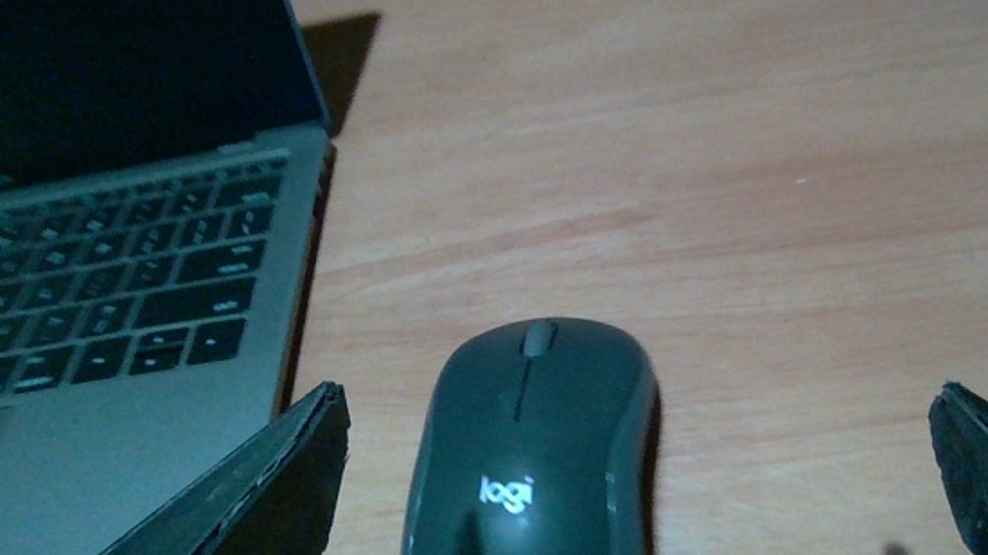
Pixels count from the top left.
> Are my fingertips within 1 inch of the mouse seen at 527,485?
no
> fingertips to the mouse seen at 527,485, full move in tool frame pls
left 1.9 cm, then down 6.0 cm, then forward 4.0 cm
